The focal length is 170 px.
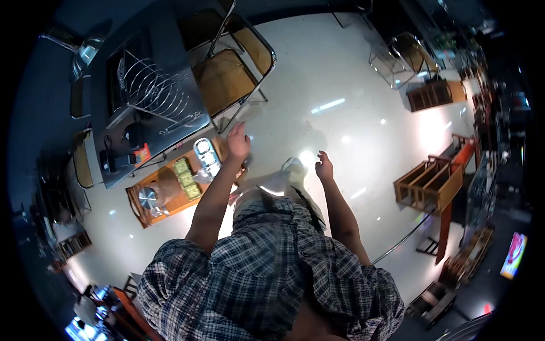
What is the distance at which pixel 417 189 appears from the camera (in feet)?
4.10

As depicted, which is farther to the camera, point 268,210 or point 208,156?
point 208,156

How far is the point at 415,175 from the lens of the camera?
1.33 m

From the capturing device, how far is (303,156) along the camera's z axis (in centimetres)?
142.7

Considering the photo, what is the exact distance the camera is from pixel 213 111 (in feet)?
4.24

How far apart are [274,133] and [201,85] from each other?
761 millimetres

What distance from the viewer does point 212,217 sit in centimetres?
39.3

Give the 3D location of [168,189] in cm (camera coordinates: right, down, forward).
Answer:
(-52.9, 13.1, 77.1)

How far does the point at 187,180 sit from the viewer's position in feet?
2.50

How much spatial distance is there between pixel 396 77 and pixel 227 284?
2433 mm

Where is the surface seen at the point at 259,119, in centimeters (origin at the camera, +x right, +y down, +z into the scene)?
(-10.4, -37.3, 141.9)

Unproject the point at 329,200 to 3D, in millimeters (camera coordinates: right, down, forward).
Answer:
(188, 118, 535)

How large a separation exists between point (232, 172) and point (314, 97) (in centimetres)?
128.2

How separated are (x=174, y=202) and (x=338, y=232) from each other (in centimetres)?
76.0

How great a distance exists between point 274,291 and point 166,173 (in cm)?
82.0

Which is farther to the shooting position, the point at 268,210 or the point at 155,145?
the point at 155,145

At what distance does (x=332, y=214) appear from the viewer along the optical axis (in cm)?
50.1

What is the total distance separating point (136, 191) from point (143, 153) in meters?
0.25

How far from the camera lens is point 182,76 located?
0.66 meters

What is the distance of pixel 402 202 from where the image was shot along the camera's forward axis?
1.54 meters
